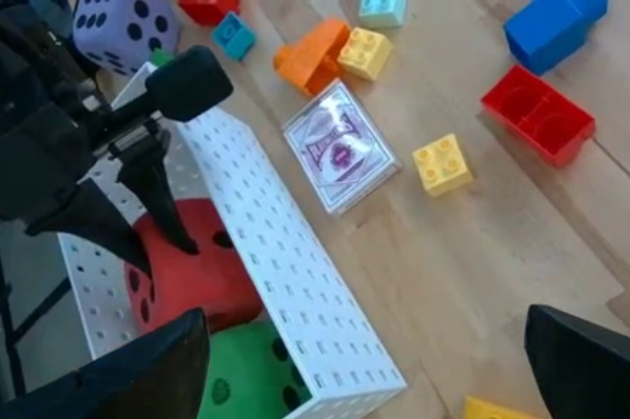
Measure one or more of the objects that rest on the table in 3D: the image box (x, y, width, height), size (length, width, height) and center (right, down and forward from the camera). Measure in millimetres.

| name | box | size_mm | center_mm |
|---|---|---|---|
| yellow toy block | [414, 134, 58, 62] | [32, 32, 23] | [91, -29, 332] |
| yellow toy block | [338, 29, 54, 53] | [36, 33, 22] | [42, -125, 396] |
| orange toy block | [273, 19, 78, 77] | [64, 53, 31] | [3, -132, 419] |

